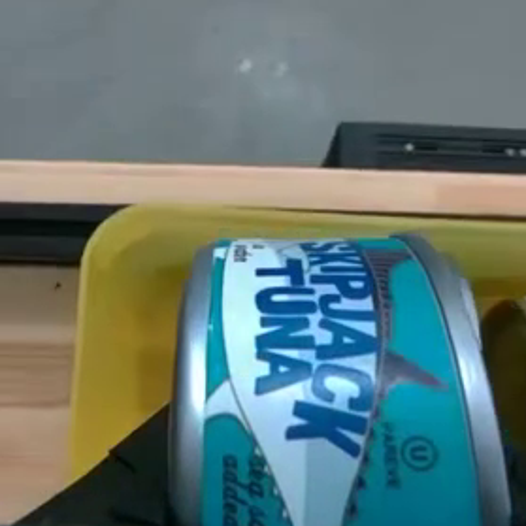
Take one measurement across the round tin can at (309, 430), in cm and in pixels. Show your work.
Actual span ≈ 3.5 cm
Edge pixels: (172, 430), (498, 430)
Apparent span = 498 - 172 = 326 px
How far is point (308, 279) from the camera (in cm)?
7.6
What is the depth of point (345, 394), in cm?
6.5
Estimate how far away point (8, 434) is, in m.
0.220
